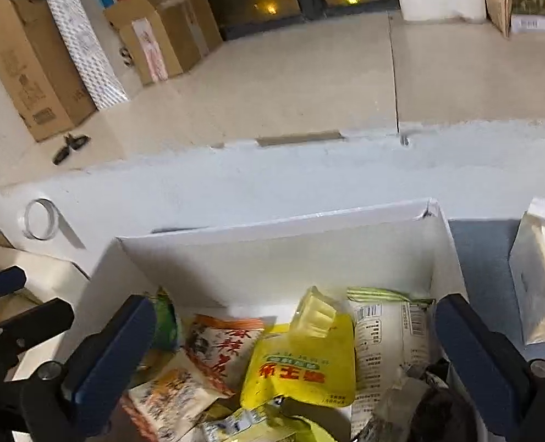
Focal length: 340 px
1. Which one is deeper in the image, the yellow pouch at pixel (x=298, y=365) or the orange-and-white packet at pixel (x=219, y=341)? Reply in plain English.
The orange-and-white packet, by depth.
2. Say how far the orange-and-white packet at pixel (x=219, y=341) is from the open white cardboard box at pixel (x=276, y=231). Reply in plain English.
It's about 5 in.
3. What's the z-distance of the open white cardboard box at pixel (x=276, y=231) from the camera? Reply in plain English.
The camera is 10 in from the open white cardboard box at pixel (x=276, y=231).
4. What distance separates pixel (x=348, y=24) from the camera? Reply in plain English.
The depth is 23 in.
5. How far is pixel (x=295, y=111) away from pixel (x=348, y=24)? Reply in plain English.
It's about 15 in.
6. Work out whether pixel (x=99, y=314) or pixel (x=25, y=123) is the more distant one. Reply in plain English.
It's pixel (x=25, y=123).
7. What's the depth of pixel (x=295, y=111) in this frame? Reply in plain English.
14 in.
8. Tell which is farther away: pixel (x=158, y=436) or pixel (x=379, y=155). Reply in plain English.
That's pixel (x=379, y=155).
